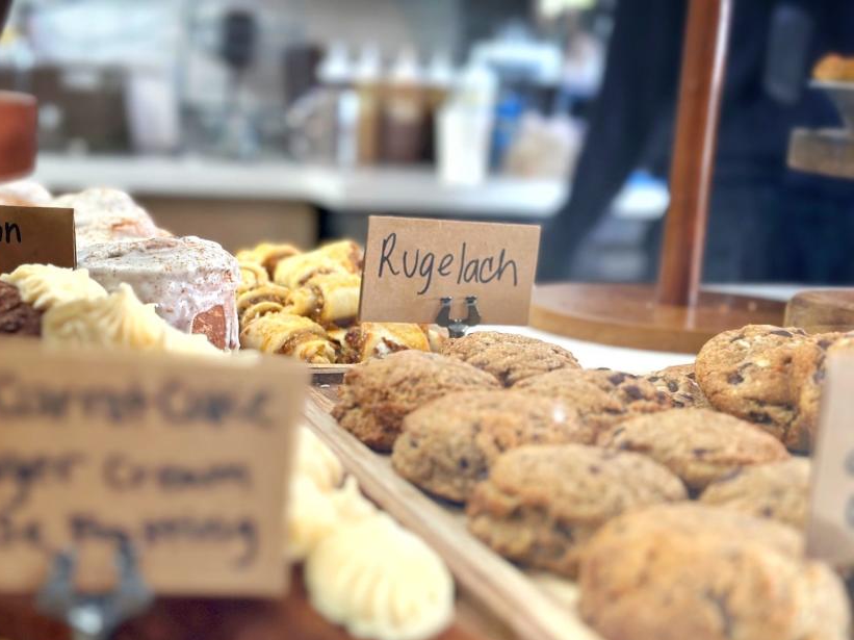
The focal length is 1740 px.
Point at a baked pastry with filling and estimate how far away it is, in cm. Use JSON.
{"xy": [175, 280], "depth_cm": 80.9}
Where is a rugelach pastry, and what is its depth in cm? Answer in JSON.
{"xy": [289, 337], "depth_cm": 93.2}
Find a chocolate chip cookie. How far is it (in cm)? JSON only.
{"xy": [562, 501], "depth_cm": 64.7}
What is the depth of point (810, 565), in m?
0.595
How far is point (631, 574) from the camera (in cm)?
59.3
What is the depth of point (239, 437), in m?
0.567
